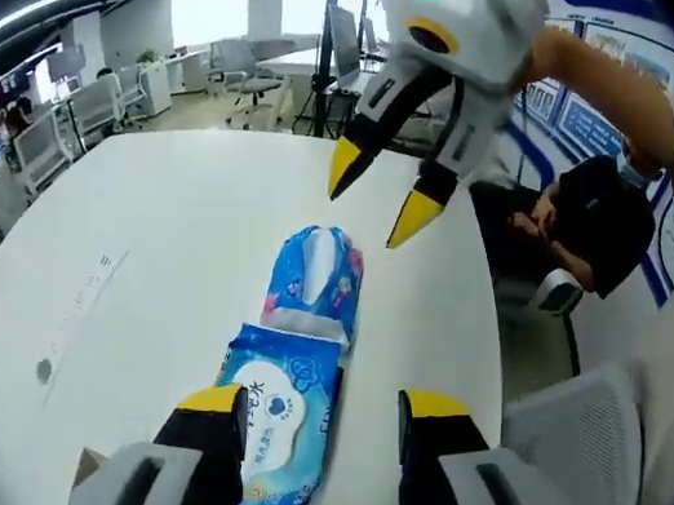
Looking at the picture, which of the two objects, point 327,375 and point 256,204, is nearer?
point 327,375

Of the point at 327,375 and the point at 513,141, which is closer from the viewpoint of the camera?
the point at 327,375

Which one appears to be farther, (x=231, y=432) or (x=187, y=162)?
(x=187, y=162)

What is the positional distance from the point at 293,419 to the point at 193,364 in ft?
0.449

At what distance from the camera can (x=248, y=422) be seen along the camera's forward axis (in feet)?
0.609

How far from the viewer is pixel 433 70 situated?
14.1 cm

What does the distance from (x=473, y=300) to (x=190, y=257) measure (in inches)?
15.99

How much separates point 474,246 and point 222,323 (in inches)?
15.87

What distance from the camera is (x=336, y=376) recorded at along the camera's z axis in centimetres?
22.1

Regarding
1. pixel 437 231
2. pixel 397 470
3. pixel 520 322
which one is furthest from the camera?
pixel 520 322

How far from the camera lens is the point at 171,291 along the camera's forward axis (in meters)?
0.307

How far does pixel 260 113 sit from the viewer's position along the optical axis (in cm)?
266.5

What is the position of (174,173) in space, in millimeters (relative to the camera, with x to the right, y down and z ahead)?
(-344, -173, 491)

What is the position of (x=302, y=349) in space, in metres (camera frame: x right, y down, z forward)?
(-0.031, 0.088, 0.234)

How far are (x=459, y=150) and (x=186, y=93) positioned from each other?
4.738 metres

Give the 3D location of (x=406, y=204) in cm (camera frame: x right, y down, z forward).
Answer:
(4.5, -3.1, 17.3)

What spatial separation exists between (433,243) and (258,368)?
1.046 feet

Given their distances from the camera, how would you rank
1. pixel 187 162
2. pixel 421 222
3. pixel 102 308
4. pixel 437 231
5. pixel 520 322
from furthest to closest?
pixel 520 322 > pixel 187 162 > pixel 437 231 > pixel 102 308 > pixel 421 222

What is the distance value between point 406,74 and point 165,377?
0.357 m

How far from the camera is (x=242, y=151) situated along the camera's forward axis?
0.560 m

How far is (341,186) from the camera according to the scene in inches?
7.99

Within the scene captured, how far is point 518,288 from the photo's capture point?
759mm

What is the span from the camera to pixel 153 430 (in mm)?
189
